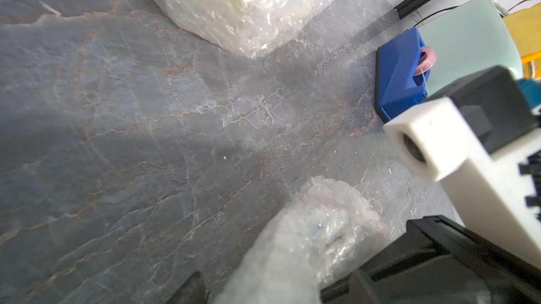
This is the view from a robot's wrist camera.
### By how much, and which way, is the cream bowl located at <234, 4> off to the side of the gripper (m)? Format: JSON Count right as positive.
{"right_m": -0.018}

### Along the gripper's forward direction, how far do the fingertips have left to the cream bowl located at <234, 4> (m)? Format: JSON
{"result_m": 0.048}

